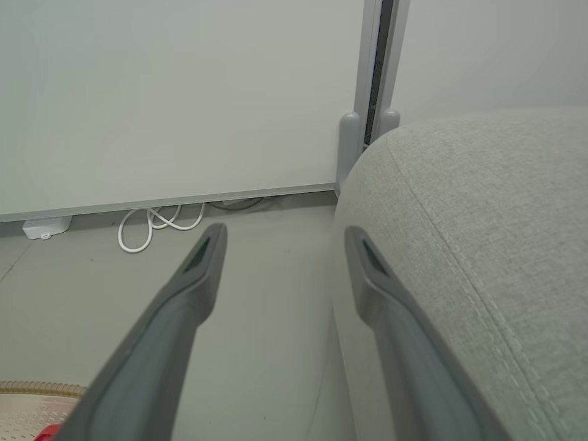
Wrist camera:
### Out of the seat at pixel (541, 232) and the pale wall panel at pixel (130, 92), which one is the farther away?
pale wall panel

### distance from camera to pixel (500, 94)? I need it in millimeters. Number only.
595

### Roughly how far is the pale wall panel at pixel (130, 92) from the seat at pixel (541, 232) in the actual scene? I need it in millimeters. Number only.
595

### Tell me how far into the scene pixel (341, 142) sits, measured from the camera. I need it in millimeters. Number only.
628

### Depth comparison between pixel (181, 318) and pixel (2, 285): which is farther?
pixel (2, 285)

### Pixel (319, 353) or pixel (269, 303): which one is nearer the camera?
pixel (319, 353)

